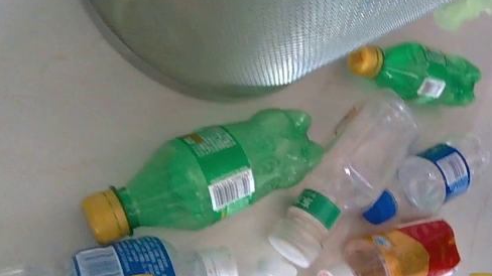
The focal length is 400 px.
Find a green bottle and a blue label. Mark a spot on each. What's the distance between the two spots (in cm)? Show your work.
Green bottle: at (209, 172), depth ~ 23.7 cm
Blue label: at (453, 167), depth ~ 37.8 cm
Difference in the image plane ~ 19.9 cm
Depth difference = 37.8 - 23.7 = 14.1 cm
Total distance = sqrt(difference in the image plane**2 + depth difference**2) = sqrt(19.9**2 + 14.1**2) = 24.4 cm
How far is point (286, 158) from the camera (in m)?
0.282
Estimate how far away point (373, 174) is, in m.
0.323
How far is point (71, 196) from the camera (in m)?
0.246
